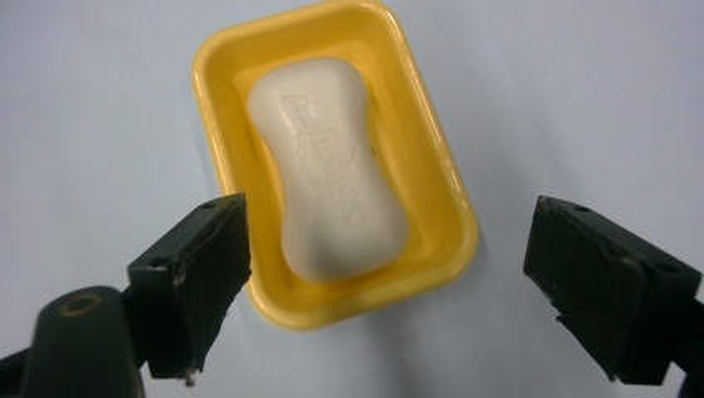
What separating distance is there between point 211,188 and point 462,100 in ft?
0.451

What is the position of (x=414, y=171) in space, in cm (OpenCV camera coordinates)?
(2.9, -1.3, 16.5)

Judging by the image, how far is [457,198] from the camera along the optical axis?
0.145 meters

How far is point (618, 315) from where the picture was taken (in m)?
0.067

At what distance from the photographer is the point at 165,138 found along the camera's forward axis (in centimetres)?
18.3

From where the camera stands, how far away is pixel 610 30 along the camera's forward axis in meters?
0.201

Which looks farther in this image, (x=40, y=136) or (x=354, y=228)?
(x=40, y=136)

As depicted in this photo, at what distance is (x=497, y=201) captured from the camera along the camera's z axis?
7.18 inches

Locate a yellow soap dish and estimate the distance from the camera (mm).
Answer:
(224, 78), 163 mm

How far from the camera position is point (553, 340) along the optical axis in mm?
171

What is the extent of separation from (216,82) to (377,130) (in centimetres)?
7.6

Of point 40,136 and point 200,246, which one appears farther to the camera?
point 40,136

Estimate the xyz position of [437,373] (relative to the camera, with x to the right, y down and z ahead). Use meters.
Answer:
(0.041, 0.081, 0.167)

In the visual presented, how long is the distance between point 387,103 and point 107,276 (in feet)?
0.515

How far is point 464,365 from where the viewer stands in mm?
168

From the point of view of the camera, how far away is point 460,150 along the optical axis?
187mm

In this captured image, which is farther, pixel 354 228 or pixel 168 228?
pixel 168 228

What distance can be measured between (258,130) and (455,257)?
9.6cm
